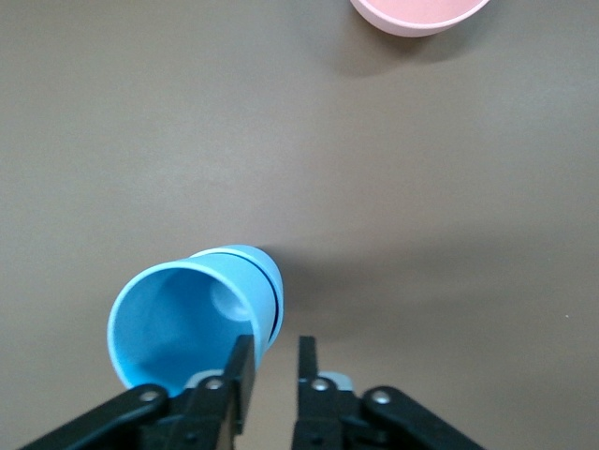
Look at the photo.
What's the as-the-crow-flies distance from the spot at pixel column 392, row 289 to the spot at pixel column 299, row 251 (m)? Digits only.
0.095
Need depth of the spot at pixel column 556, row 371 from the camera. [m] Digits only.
0.345
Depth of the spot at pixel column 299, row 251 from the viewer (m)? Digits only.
0.340
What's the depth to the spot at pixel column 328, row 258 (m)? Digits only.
0.340
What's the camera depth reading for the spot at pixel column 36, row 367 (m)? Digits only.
0.347
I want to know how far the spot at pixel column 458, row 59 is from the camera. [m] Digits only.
0.328
